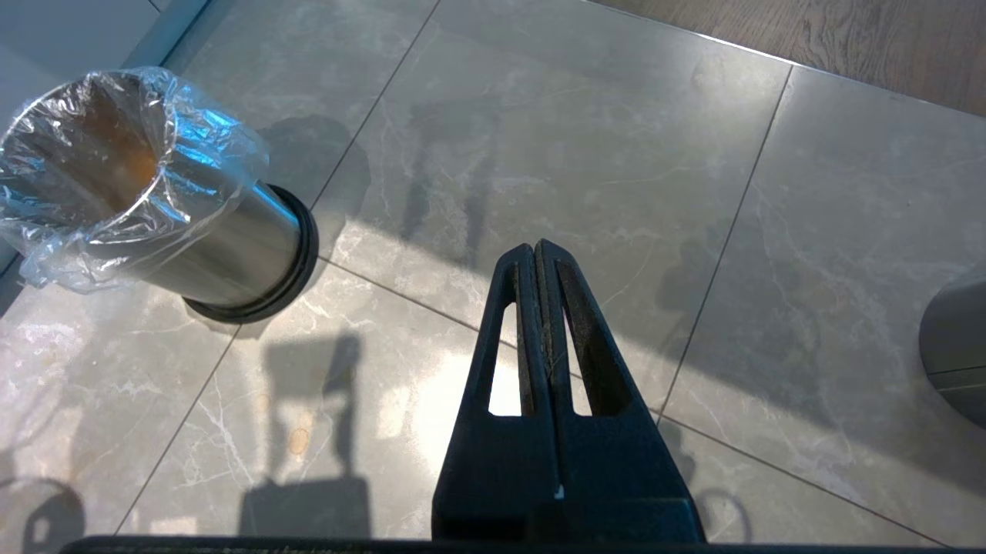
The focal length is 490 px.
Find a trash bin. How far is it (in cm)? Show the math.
Location: (139, 201)
Opposite edges: (143, 279), (180, 79)
Size in pixels = √((180 − 143)² + (279 − 79)²) = 203 px
Actual size ≈ 21.3 cm
Depth = focal length × actual size / size in pixels = 490 × 21.3 / 203 = 51.4 cm
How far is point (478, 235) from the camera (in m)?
0.73
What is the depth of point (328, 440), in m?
0.67
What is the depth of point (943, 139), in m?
0.70
